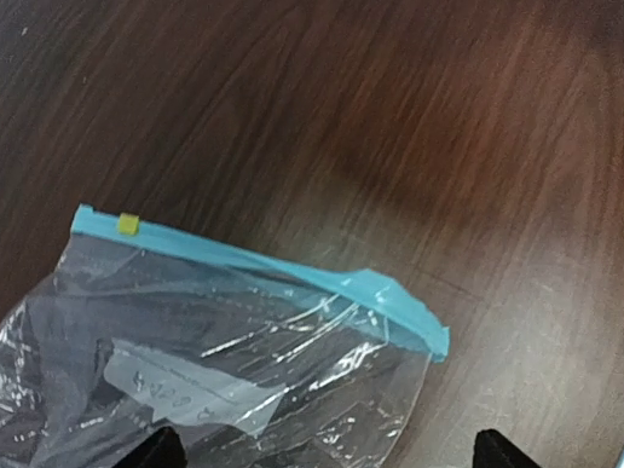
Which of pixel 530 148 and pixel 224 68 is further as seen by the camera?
pixel 224 68

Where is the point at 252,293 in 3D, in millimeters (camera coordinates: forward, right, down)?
(195, -29, 29)

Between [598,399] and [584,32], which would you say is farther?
[584,32]

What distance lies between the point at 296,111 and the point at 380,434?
171 millimetres

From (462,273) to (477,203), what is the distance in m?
0.036

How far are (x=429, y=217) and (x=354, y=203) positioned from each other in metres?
0.037

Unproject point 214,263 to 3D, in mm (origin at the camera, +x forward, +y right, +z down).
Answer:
(194, -47, 14)

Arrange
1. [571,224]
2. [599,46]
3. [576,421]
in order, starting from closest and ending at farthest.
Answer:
1. [576,421]
2. [571,224]
3. [599,46]

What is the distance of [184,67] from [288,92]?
0.247 ft

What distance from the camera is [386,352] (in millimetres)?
180

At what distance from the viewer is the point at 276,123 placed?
217 millimetres

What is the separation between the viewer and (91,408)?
0.627ft

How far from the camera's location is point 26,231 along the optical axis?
22.8 centimetres

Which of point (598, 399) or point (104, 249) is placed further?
point (104, 249)

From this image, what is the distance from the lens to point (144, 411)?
0.618 ft

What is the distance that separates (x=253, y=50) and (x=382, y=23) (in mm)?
81

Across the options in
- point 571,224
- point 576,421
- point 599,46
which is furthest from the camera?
point 599,46

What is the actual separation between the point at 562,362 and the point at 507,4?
0.221 meters

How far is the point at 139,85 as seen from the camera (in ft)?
0.789

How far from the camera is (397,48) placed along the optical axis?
0.219m

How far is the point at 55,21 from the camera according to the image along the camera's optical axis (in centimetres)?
28.1

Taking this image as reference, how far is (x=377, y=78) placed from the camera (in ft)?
0.707

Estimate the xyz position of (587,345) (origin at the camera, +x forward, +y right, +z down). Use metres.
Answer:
(0.164, 0.136, 0.054)
